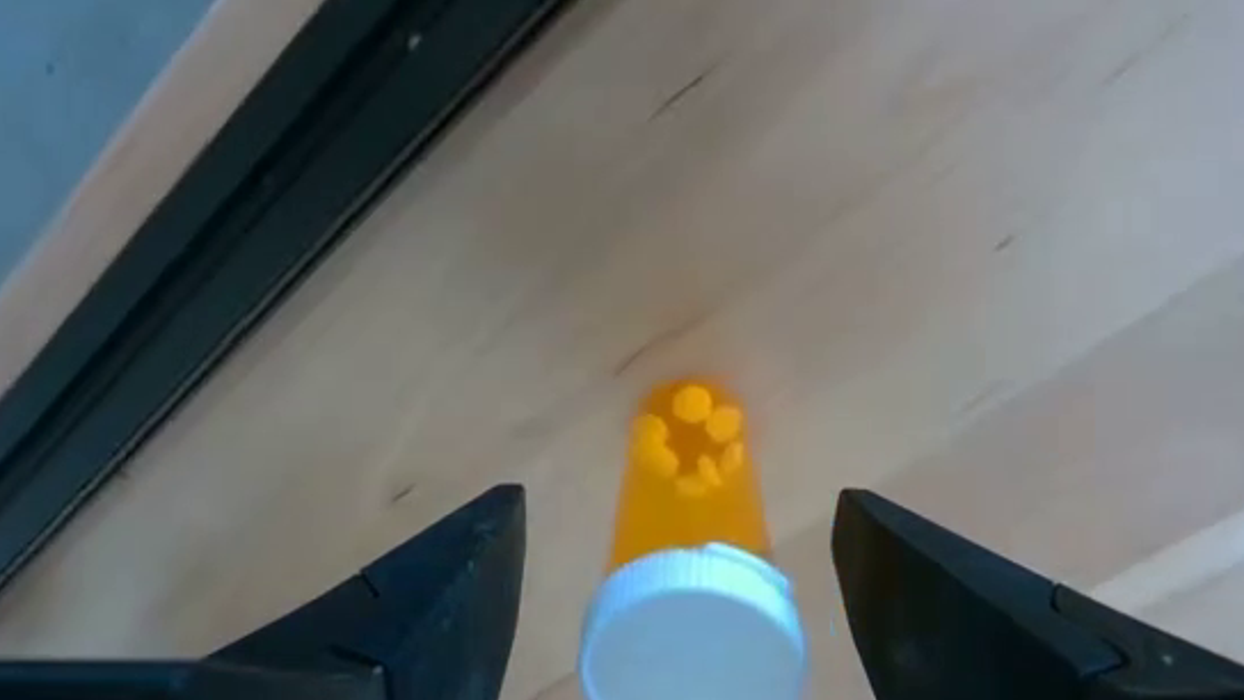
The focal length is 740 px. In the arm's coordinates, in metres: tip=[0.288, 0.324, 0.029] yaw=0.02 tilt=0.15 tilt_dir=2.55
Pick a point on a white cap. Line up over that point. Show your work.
White cap: pixel (694, 659)
Where the gripper would land: (685, 524)
Gap right in the image: about 0.002 m
Gap up in the image: about -0.007 m
Image right, in the arm's axes = (cos(yaw), sin(yaw)) = (cos(0.02), sin(0.02)) = (1.000, 0.020)
Image up, in the arm's axes = (-sin(yaw), cos(yaw)) = (-0.020, 1.000)
Move = gap right * image right + gap up * image up = 0.002 * (1.000, 0.020) + (-0.007) * (-0.020, 1.000) = (0.002, -0.007) m
Goal = tip + move = (0.288, 0.324) + (0.002, -0.007) = (0.290, 0.317) m
Distance to move = sqrt(0.002^2 + (-0.007)^2) = 0.007 m
Already lined up (within 0.02 m)? 0.007 < 0.02, so yes
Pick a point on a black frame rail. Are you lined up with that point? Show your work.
Black frame rail: pixel (405, 44)
Where the gripper would land: (685, 524)
Gap right in the image: about -0.046 m
Gap up in the image: about 0.070 m
Image right, in the arm's axes = (cos(yaw), sin(yaw)) = (cos(0.02), sin(0.02)) = (1.000, 0.020)
Image up, in the arm's axes = (-sin(yaw), cos(yaw)) = (-0.020, 1.000)
Move = gap right * image right + gap up * image up = -0.046 * (1.000, 0.020) + 0.070 * (-0.020, 1.000) = (-0.047, 0.069) m
Goal = tip + move = (0.288, 0.324) + (-0.047, 0.069) = (0.241, 0.393) m
Distance to move = sqrt((-0.047)^2 + 0.069^2) = 0.083 m
Lined up (within 0.02 m)? 0.083 >= 0.02, so no
